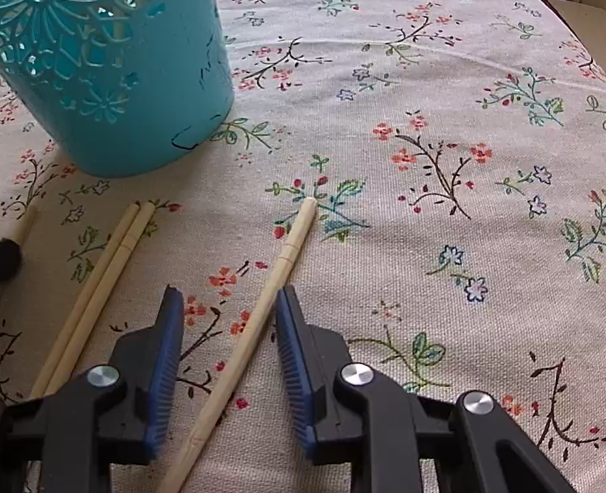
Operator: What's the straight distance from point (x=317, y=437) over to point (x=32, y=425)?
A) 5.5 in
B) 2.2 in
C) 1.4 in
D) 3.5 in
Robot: B) 2.2 in
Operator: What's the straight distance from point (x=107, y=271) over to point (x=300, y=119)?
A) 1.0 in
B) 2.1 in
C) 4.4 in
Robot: C) 4.4 in
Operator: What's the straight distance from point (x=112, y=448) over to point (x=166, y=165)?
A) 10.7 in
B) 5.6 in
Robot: B) 5.6 in
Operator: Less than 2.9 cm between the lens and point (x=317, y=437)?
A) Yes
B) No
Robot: B) No
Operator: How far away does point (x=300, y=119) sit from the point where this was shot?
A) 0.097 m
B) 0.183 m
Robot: B) 0.183 m
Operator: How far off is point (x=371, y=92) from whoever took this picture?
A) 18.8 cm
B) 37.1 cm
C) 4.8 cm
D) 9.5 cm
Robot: A) 18.8 cm
